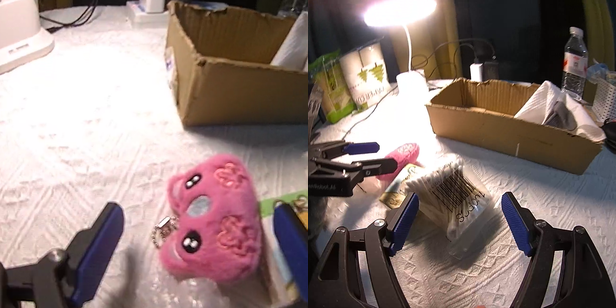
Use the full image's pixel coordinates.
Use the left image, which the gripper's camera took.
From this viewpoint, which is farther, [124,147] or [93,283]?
[124,147]

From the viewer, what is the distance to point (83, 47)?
0.276m

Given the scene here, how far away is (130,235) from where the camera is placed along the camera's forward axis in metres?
0.139

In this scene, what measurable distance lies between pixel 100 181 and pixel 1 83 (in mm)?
170

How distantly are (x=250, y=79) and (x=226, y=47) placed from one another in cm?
13.0

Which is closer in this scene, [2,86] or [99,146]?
[99,146]

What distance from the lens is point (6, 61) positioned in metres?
0.231

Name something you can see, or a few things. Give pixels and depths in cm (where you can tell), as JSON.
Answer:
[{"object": "cardboard box", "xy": [262, 86], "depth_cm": 16.2}, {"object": "small illustrated card pack", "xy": [281, 270]}, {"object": "pink plush keychain", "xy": [216, 231], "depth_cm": 11.0}]

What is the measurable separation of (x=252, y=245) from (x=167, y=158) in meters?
0.091

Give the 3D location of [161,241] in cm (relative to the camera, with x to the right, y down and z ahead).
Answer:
(0.3, 5.2, 13.8)

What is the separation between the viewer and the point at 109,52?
268mm

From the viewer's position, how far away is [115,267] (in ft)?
0.413

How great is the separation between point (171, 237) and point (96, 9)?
39.1cm

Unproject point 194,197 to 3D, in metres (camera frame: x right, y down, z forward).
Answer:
(0.021, 0.024, 0.129)

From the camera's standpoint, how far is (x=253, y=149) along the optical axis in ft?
0.621

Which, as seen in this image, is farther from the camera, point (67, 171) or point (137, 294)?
point (67, 171)

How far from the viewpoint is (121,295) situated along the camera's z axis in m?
0.116

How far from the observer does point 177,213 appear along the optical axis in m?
0.149
